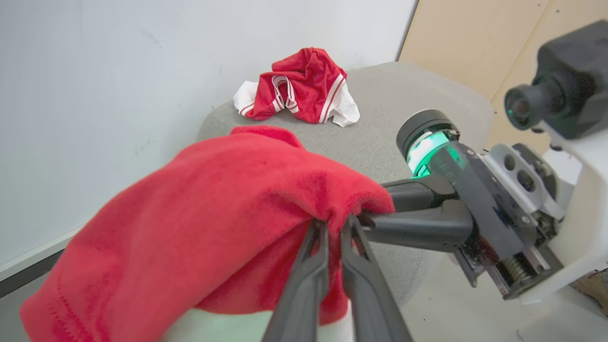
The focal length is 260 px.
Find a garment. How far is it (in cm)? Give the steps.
Location: (303, 86)
Edge pixels: (295, 117), (301, 49)
Size in pixels = sqrt((301 - 295)^2 + (117 - 49)^2) = 68 px
True size: about 13.1 cm
Distance = focal length * true size / size in pixels = 260 * 13.1 / 68 = 50.1 cm
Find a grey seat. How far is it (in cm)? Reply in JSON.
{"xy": [395, 89], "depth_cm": 75.1}
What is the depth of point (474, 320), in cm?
68.3
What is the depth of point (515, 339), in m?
0.660
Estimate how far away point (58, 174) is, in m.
0.475
